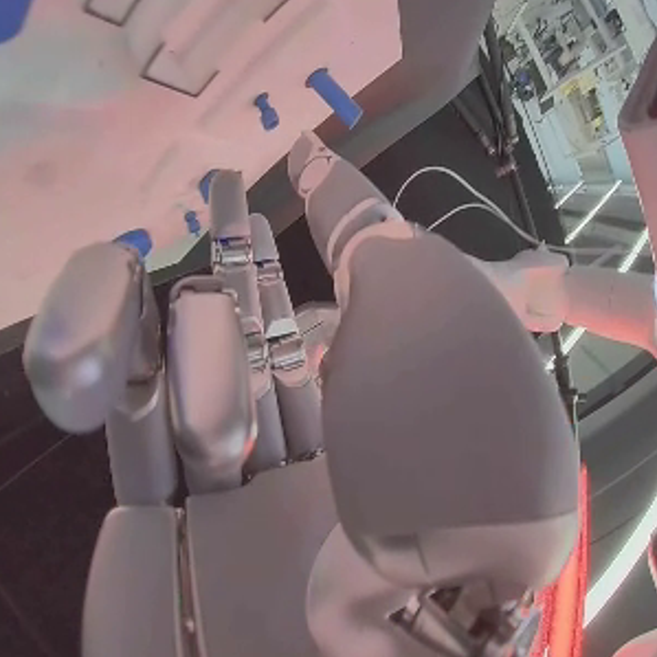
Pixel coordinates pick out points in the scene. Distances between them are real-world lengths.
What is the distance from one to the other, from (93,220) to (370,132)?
415 mm

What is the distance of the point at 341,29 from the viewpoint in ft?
0.55

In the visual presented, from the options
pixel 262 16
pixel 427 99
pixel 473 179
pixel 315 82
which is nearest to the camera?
pixel 262 16

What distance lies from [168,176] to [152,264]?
7.42 inches

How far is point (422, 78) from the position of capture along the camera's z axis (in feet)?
1.16

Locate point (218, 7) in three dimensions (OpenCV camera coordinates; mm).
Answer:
(-47, -104, 90)

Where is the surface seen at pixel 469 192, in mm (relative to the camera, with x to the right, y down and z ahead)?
(349, -265, 658)

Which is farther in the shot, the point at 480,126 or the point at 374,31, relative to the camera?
the point at 480,126

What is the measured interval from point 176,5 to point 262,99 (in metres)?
0.11

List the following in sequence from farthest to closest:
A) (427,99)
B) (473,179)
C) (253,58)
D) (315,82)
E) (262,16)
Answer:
(473,179), (427,99), (315,82), (253,58), (262,16)

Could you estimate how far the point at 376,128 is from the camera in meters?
0.45

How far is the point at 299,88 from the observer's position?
0.690 ft

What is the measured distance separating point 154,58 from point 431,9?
24.8cm

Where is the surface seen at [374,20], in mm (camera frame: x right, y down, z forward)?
(34, -187, 176)

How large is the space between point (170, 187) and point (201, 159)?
0.04 m

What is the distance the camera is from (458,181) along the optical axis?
25.67 inches

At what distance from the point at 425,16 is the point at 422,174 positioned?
0.48 metres

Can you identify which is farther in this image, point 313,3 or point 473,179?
point 473,179

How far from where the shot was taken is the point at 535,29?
7.040 feet

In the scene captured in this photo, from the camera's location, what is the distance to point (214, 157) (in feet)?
0.73

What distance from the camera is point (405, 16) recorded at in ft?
0.63

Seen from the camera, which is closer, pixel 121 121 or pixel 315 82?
pixel 121 121

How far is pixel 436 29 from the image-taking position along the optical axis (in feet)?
0.79
